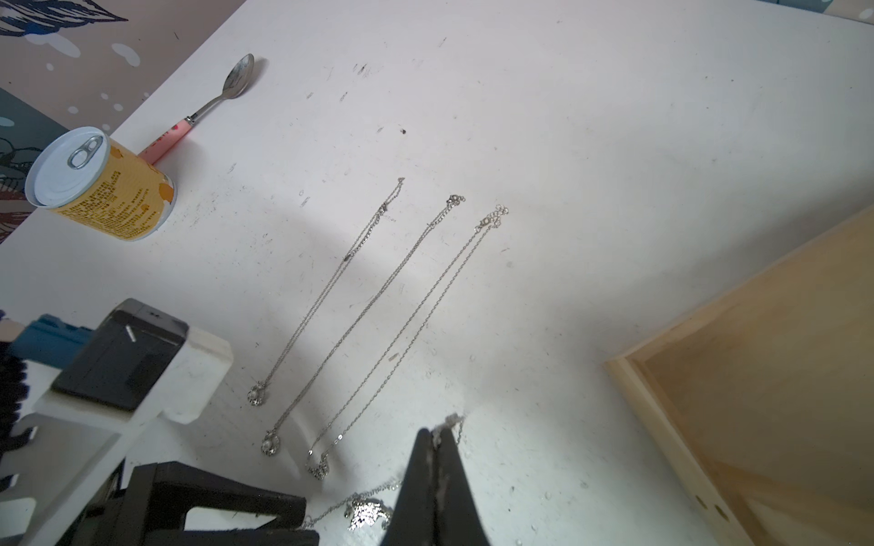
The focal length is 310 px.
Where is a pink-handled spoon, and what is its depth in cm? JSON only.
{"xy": [241, 74], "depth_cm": 34.3}
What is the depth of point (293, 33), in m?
0.37
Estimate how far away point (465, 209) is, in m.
0.25
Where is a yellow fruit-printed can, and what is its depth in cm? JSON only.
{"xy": [89, 180], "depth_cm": 24.6}
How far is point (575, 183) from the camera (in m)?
0.24
